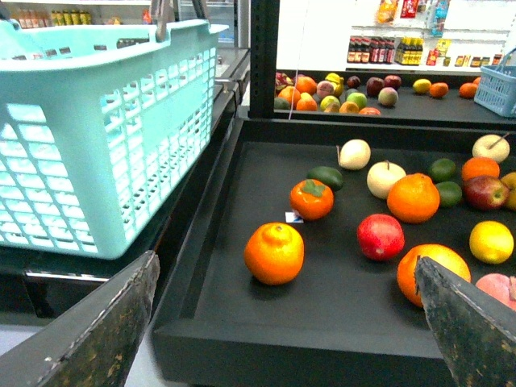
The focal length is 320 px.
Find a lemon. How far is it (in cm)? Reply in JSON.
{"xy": [491, 240], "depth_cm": 55.7}
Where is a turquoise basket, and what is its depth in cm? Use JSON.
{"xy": [97, 130], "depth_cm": 23.8}
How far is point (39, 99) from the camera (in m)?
0.209
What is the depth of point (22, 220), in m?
0.282
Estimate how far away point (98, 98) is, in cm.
23.1
